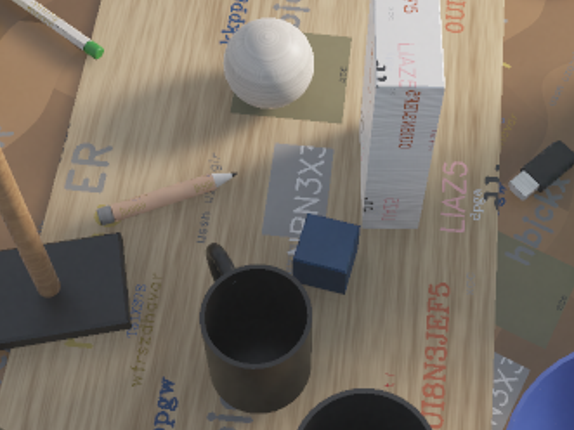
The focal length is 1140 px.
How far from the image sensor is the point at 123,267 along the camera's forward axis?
0.789 metres

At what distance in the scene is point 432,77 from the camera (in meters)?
0.657

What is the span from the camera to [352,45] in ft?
2.918

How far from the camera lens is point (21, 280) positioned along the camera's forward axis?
78.4 centimetres

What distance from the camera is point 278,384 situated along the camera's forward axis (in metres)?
0.711

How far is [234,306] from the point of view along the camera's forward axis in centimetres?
75.0
